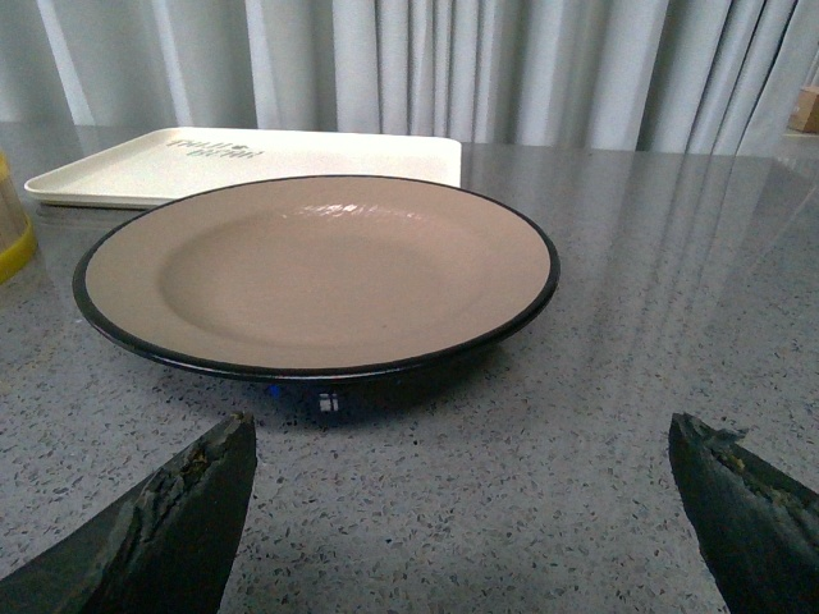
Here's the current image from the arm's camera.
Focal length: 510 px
Under 0.1 m from my fingertips to the plate at (325, 278)? Return a boolean.
False
